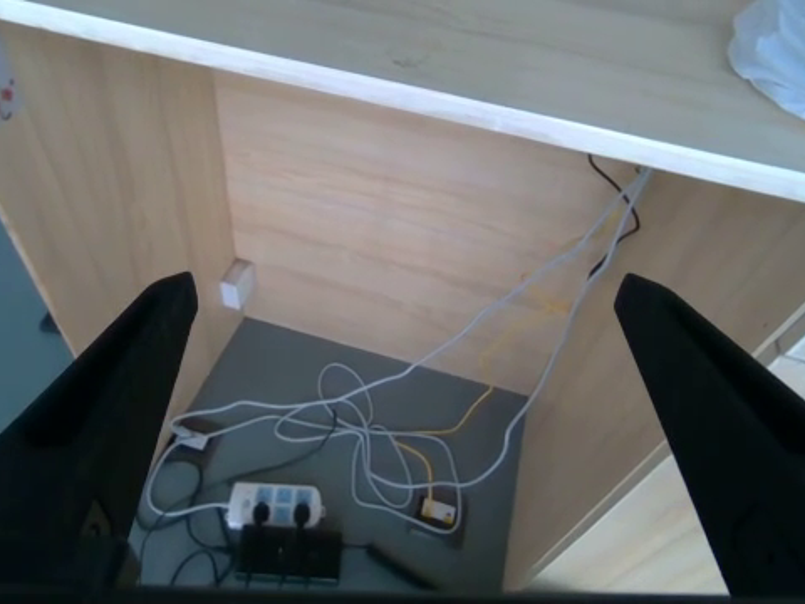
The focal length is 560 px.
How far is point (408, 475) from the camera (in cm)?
112.1
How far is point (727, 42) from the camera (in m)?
0.45
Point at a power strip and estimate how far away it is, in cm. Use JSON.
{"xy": [277, 504], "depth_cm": 104.1}
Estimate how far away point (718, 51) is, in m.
0.43
